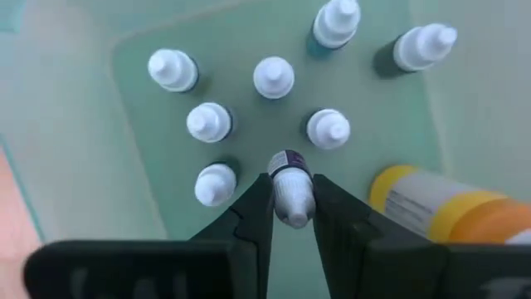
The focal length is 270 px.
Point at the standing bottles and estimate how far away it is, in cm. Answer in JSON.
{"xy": [274, 76], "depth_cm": 12.6}
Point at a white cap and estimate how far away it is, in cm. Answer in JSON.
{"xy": [216, 183], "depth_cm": 12.8}
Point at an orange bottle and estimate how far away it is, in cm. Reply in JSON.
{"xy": [452, 208], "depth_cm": 11.5}
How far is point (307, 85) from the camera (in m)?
0.16
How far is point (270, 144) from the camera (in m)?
0.17
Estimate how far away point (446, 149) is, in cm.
16.8
